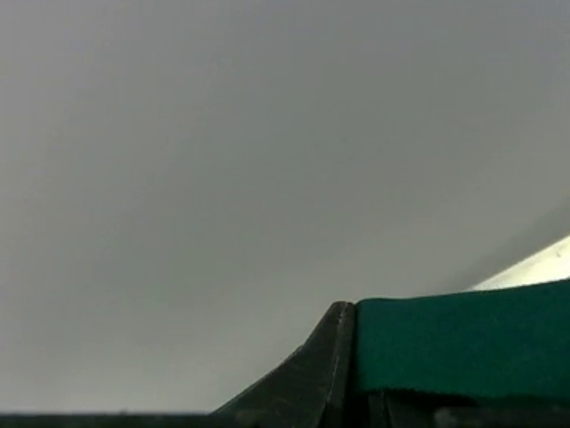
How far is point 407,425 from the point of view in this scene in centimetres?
7.1

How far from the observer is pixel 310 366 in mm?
98

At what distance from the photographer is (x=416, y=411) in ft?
0.253

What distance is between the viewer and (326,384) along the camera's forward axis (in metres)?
0.089

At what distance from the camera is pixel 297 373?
0.311ft

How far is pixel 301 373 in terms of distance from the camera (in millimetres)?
95

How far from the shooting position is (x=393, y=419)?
0.075m

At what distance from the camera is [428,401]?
81 mm
